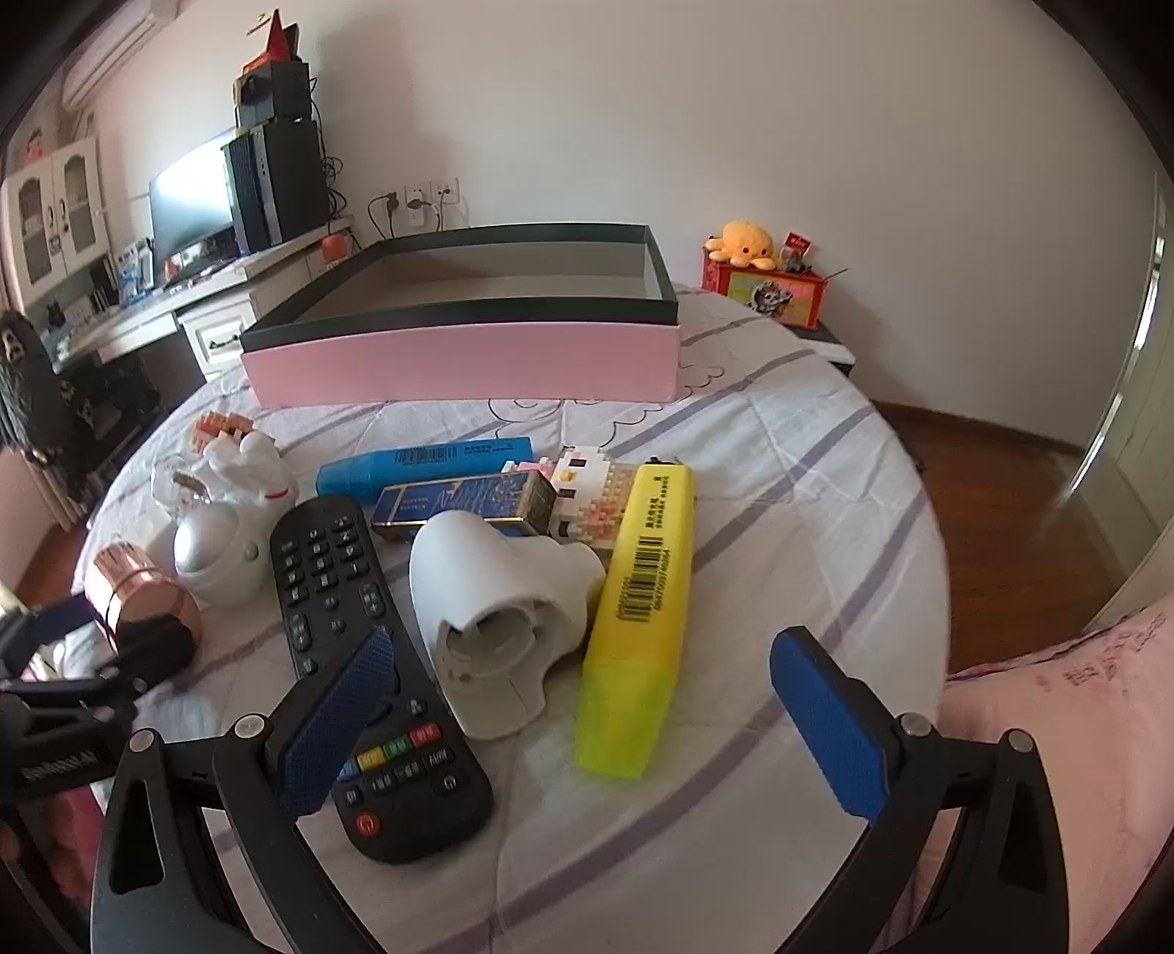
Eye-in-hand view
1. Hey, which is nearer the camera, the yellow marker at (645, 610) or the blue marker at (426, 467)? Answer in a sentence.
Comparing the yellow marker at (645, 610) with the blue marker at (426, 467), the nearer to the camera is the yellow marker.
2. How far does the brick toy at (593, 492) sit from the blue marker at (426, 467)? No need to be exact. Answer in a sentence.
Taking depth into account, the blue marker at (426, 467) and the brick toy at (593, 492) are 8 cm apart.
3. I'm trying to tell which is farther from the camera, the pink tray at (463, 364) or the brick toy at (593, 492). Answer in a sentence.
Ranking the pink tray at (463, 364) and the brick toy at (593, 492) by depth, the farther comes out as the pink tray.
